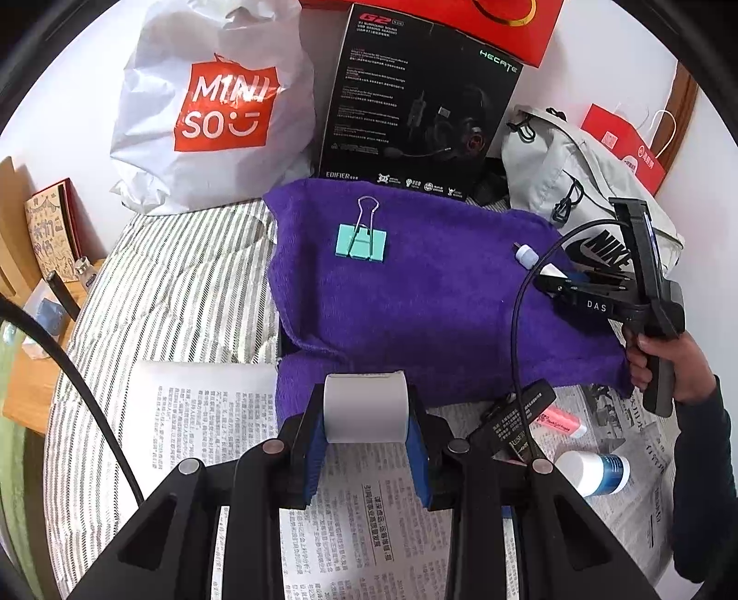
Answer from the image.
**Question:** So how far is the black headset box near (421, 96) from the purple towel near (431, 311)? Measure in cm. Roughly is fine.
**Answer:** It comes to 24 centimeters.

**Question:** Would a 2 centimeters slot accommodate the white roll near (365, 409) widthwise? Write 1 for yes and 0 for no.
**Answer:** 0

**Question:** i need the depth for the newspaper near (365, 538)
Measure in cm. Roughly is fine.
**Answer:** Roughly 12 centimeters.

